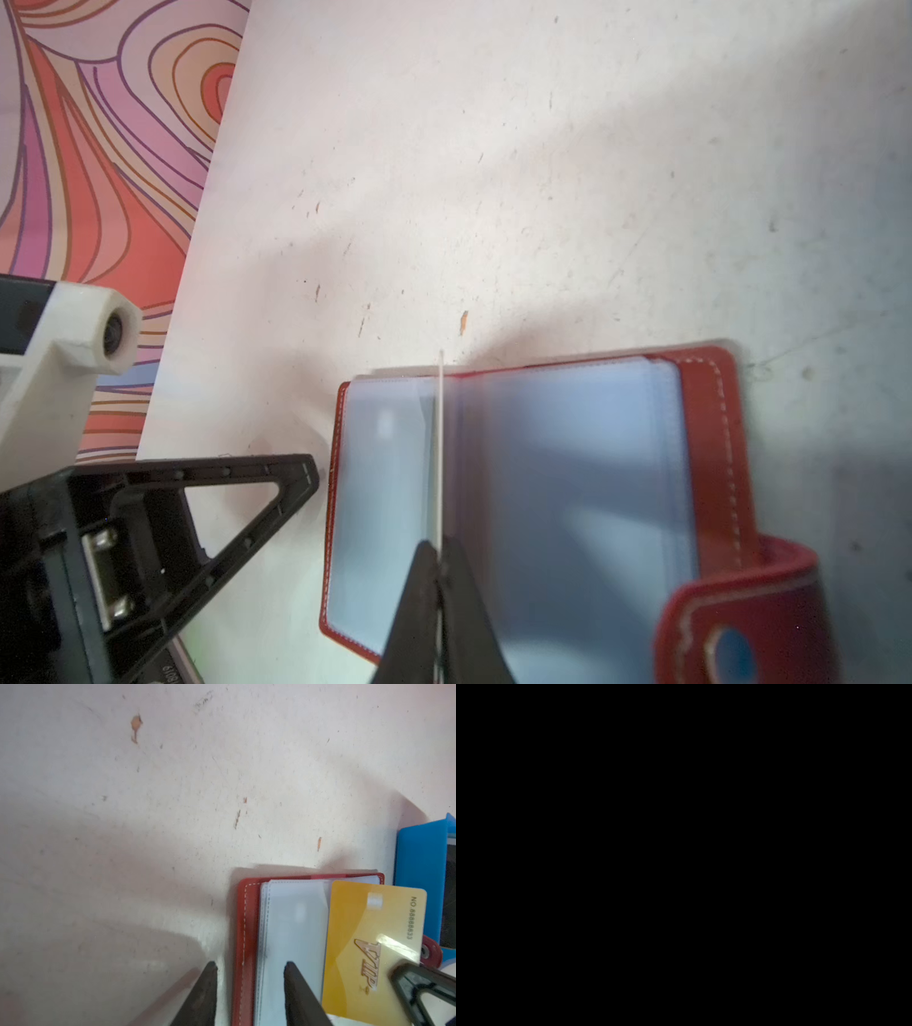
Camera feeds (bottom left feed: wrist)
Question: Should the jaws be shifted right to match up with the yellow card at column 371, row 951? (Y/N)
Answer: Y

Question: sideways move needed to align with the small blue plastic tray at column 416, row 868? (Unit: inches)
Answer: 6.4 inches right

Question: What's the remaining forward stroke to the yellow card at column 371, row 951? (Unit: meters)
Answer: 0.029 meters

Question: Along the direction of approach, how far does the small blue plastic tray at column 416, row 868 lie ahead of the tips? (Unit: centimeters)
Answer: 10.9 centimeters

